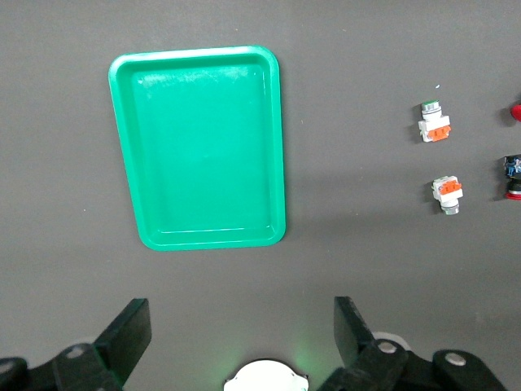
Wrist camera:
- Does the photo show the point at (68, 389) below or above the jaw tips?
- below
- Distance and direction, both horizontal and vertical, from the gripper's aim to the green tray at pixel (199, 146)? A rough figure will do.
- left by 4 inches, up by 5 inches
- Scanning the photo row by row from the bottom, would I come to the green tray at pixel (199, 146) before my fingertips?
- no
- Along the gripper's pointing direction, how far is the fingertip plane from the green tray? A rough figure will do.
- 15 inches
